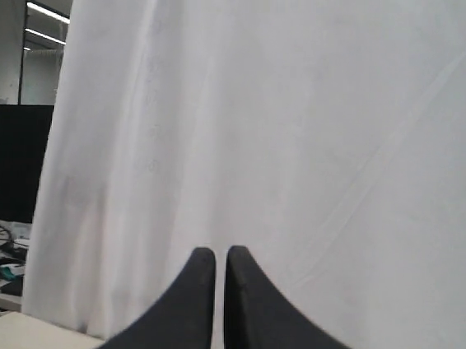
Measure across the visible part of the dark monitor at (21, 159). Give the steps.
True size ≈ 36.7 cm
Opposite edges: (18, 221), (24, 104)
Size in the image = √((24 − 18)² + (221 − 104)²) = 117 px
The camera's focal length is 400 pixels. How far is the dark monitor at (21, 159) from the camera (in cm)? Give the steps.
Depth = focal length × true size / size in the image = 400 × 36.7 / 117 = 125.5 cm
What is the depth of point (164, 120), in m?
0.833
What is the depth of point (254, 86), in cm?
77.4
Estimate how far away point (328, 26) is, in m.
0.723
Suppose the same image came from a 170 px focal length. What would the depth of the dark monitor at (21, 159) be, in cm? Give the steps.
Depth = focal length × true size / size in the image = 170 × 36.7 / 117 = 53.3 cm
